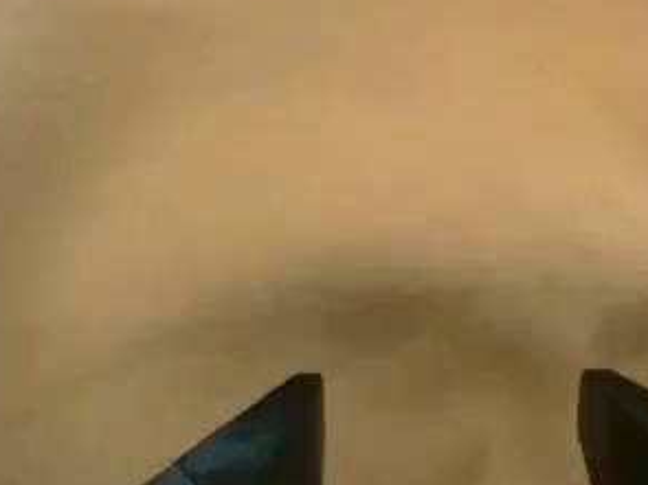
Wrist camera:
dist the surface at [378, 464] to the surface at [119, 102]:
8.0 cm
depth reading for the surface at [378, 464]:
12.8 cm
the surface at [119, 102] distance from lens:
13.2 cm
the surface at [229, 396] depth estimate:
13.0 cm
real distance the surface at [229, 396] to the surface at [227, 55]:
6.1 cm
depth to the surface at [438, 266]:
11.9 cm
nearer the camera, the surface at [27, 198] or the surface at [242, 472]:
the surface at [242, 472]
